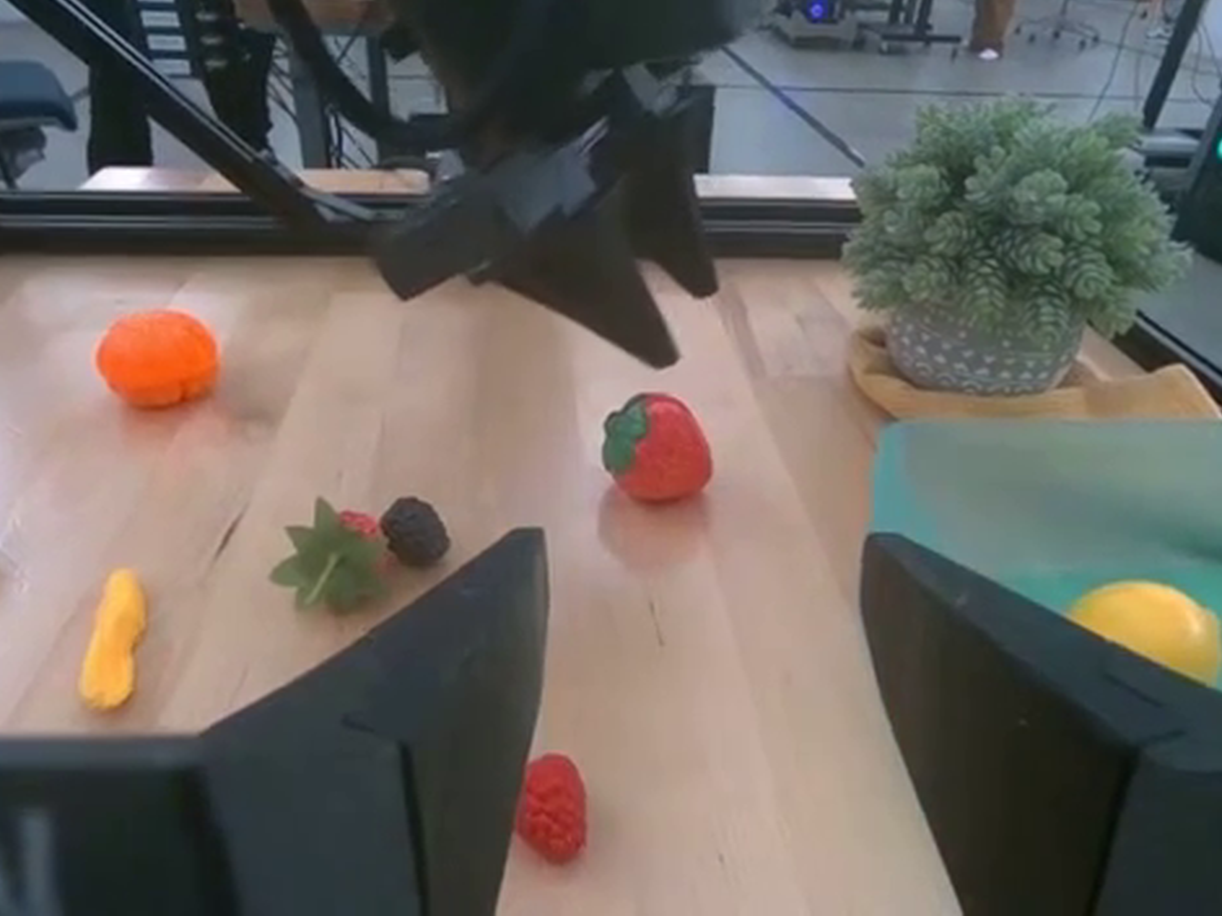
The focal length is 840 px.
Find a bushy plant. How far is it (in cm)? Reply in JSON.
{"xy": [1015, 229], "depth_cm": 36.0}
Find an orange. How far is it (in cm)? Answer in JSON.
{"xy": [154, 356], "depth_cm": 39.3}
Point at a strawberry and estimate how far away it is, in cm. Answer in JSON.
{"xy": [657, 452], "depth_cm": 34.8}
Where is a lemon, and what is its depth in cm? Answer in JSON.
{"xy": [1140, 616], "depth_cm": 26.4}
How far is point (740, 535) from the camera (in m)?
0.351
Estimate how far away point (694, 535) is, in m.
0.350
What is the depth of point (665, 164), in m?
0.326
